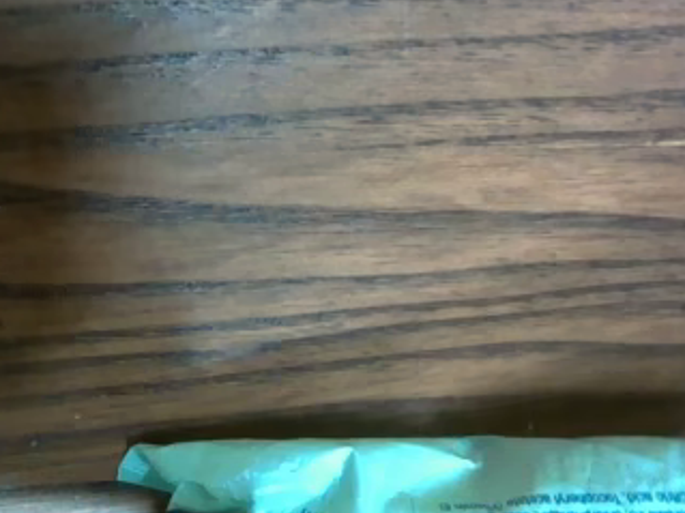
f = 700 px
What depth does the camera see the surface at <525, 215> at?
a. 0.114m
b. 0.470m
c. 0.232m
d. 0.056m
a

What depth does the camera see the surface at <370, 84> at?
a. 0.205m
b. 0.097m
b

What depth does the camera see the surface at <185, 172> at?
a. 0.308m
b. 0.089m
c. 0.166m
b

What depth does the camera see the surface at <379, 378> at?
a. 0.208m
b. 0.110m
b

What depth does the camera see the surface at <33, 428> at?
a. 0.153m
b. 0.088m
b

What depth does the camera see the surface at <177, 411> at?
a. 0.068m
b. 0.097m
b

